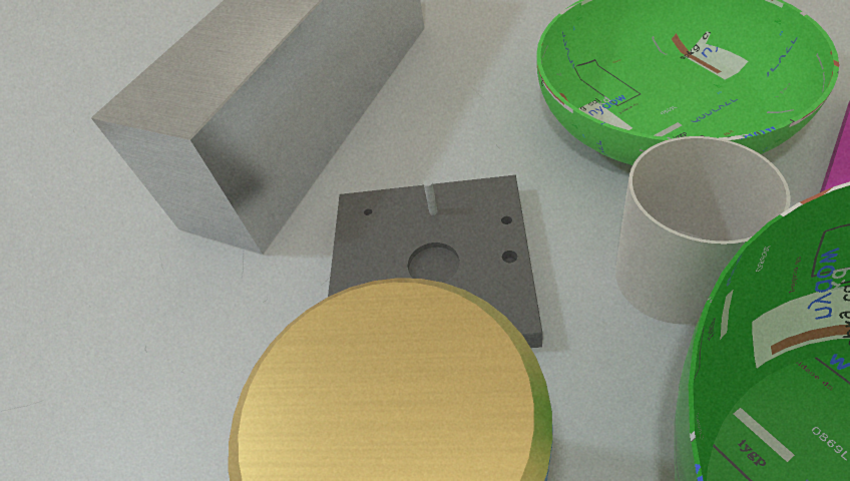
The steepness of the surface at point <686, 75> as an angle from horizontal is 0°.
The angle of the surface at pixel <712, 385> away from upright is 24°.
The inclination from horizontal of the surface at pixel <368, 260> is 0°.
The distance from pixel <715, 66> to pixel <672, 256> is 19 cm.
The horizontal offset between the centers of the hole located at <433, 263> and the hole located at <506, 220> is 4 cm.
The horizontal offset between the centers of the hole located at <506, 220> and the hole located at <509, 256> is 2 cm.
